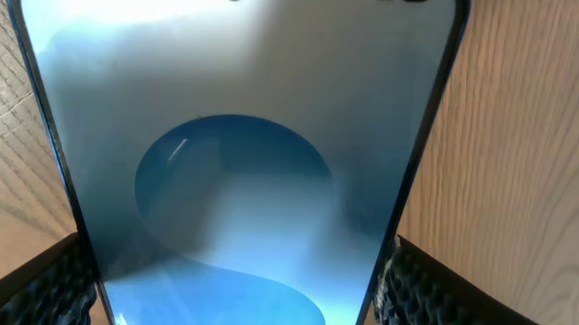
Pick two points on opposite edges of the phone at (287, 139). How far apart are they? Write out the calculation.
Real size ≈ 7.9 cm
Edge pixels: (50, 136), (425, 141)
Size in the image = √((425 − 50)² + (141 − 136)²) = 375 px
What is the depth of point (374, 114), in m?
0.07
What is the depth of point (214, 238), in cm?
8.4
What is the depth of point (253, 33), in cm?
6.3
